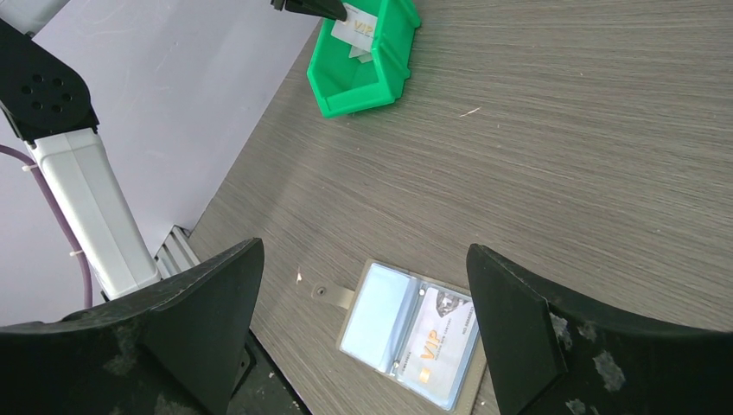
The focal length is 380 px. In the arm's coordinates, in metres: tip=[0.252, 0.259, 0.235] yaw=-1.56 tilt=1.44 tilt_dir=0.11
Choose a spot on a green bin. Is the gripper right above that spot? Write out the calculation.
Green bin: at (354, 95)
Where the gripper would land: (524, 339)
Offset right in the picture ≈ -0.138 m
Offset up in the picture ≈ 0.314 m
Picture right, in the arm's axes = (cos(yaw), sin(yaw)) = (cos(-1.56), sin(-1.56)) = (0.011, -1.000)
Picture up, in the arm's axes = (-sin(yaw), cos(yaw)) = (1.000, 0.011)
Move = offset right × picture right + offset up × picture up = -0.138 × (0.011, -1.000) + 0.314 × (1.000, 0.011) = (0.312, 0.141) m
New position = tip + move = (0.252, 0.259) + (0.312, 0.141) = (0.564, 0.400) m
Length of the move = √(0.312² + 0.141²) = 0.342 m
Lined up (within 0.02 m)? 0.342 ≥ 0.02, so no
